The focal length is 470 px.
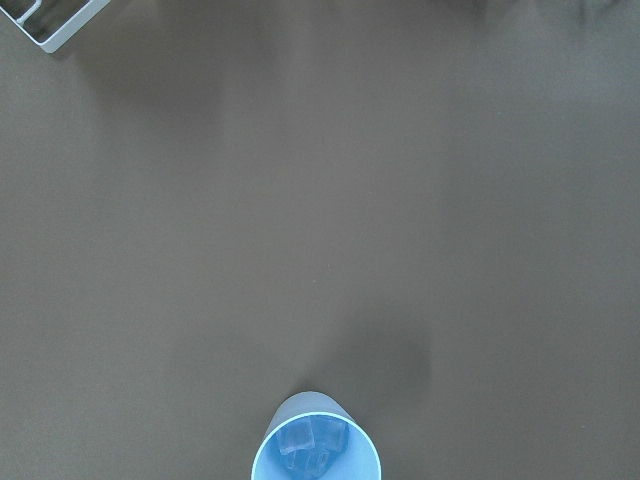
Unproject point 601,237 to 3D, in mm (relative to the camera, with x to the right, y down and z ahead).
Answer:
(230, -4, 380)

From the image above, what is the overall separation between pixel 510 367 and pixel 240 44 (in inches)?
13.01

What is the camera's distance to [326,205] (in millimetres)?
361

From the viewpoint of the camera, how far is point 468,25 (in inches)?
14.86

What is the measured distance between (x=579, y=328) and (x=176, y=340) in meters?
0.32

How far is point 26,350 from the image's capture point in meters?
0.34

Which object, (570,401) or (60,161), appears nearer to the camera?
(60,161)

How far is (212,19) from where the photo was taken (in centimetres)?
35.9

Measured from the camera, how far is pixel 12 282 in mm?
339

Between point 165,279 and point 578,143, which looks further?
point 578,143

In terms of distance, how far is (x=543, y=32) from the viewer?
383mm

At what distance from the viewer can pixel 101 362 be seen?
34.2 centimetres

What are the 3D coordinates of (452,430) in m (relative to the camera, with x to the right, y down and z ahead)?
(0.103, 0.146, 0.362)

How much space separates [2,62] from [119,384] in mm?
255

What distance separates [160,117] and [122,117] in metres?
0.03

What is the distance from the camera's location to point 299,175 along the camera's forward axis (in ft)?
1.18

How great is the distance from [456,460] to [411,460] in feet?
0.12

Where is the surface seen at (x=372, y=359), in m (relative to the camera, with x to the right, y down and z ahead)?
(0.040, 0.090, 0.360)

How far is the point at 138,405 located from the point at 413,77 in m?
0.33

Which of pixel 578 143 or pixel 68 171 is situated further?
pixel 578 143

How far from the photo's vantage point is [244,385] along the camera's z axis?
0.35m
